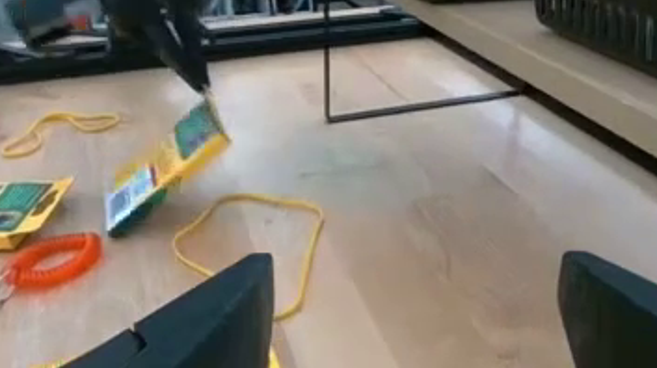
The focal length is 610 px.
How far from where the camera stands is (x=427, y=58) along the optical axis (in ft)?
2.308

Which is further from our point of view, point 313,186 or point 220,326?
point 313,186

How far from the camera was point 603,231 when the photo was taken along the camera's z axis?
0.387 m

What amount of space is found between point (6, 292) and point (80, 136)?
0.219 m

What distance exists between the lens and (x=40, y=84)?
673 millimetres

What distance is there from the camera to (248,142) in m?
0.523

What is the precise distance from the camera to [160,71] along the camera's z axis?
693 millimetres

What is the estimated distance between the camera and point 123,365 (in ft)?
0.220

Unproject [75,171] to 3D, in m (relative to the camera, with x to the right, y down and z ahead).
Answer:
(-0.199, -0.010, 0.488)

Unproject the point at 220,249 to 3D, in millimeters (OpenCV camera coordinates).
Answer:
(-67, 41, 386)

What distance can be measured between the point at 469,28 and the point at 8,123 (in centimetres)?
47.0

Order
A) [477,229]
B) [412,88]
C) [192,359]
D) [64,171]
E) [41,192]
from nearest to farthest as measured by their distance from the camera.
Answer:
[192,359] → [477,229] → [41,192] → [64,171] → [412,88]

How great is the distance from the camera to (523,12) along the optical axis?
0.949 feet

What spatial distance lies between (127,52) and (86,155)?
22.2 cm

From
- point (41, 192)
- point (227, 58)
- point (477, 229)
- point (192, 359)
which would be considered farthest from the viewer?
point (227, 58)

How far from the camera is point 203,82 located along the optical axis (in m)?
0.425

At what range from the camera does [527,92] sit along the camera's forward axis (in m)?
0.605

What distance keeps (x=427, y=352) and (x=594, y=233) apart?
6.21 inches

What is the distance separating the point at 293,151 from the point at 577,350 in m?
0.417

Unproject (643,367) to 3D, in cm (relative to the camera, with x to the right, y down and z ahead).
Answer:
(4.2, 2.4, 7.9)

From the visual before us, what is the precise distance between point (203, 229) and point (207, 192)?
0.049 m

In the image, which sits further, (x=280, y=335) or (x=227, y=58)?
(x=227, y=58)

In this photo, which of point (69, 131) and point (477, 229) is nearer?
point (477, 229)
